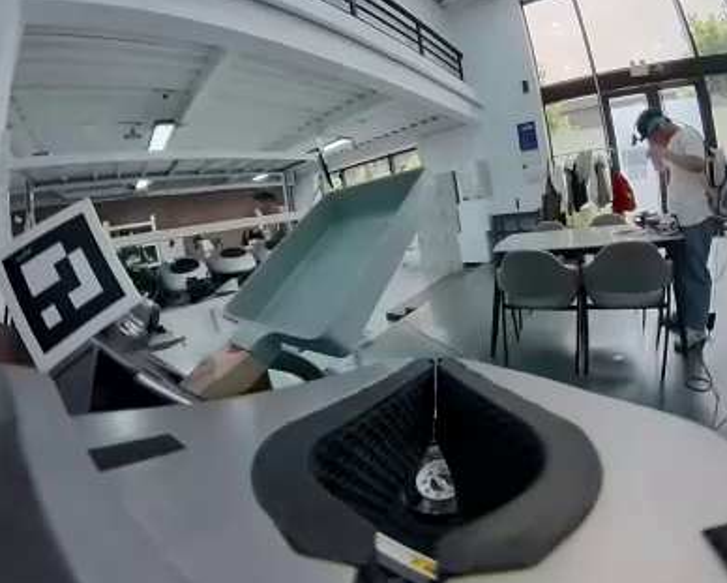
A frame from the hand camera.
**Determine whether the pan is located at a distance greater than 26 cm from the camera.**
yes

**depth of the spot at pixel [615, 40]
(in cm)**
~203 cm

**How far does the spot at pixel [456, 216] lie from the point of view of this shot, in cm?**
~442 cm

